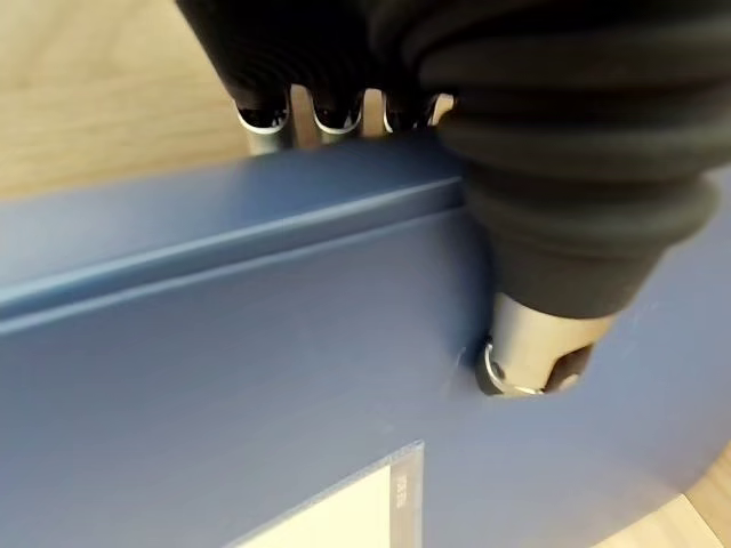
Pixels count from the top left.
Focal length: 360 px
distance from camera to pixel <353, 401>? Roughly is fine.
~9 centimetres.
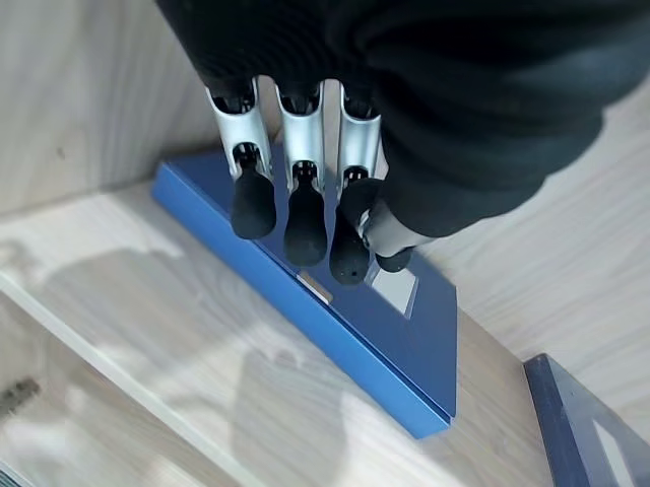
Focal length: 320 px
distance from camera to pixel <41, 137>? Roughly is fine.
~17 centimetres.
